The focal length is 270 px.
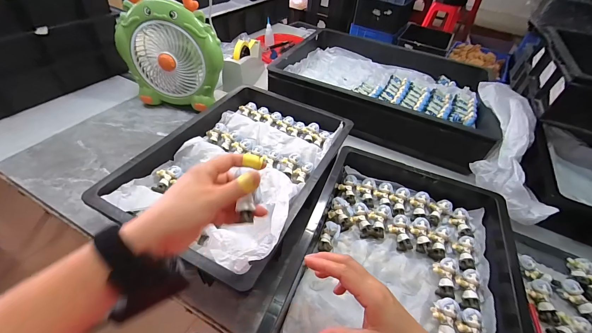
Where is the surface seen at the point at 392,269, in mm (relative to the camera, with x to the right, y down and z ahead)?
(161, 171, 444)

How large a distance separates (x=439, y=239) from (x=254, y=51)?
782 mm

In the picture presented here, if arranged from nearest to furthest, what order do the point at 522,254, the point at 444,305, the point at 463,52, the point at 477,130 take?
the point at 444,305, the point at 522,254, the point at 477,130, the point at 463,52

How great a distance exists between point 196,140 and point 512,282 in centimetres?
59.2

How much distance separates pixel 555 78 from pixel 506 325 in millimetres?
590

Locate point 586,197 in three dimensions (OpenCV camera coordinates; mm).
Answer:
(638, 69, 586)

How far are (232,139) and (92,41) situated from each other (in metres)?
0.538

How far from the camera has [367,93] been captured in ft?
2.476

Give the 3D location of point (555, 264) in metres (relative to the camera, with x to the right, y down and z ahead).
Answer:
(0.454, 0.173, 0.468)

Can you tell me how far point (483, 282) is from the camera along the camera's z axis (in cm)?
41.5

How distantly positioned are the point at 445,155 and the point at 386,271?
0.347 metres

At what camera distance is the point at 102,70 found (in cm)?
80.9

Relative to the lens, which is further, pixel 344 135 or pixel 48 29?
pixel 48 29

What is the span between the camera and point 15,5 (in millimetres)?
587

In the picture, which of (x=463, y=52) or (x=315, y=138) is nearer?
(x=315, y=138)

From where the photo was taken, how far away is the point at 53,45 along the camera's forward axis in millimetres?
684

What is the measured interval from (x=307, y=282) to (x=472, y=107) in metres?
0.646

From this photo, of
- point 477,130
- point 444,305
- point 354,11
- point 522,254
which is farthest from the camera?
point 354,11

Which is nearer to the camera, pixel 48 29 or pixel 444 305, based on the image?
pixel 444 305

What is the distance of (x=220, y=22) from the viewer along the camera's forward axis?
1.017 m

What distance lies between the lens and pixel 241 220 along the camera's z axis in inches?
11.51

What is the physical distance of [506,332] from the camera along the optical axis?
1.170 feet

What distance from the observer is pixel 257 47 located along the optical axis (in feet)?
2.957
